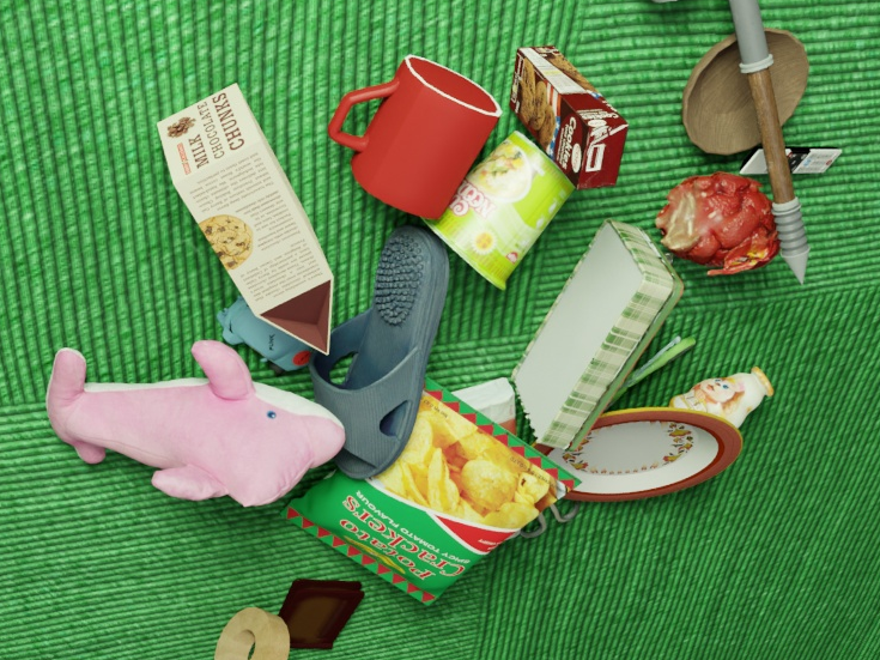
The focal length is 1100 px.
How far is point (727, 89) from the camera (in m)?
0.935
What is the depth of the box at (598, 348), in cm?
103.4
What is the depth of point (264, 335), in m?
0.977
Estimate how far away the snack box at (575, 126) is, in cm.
85.4
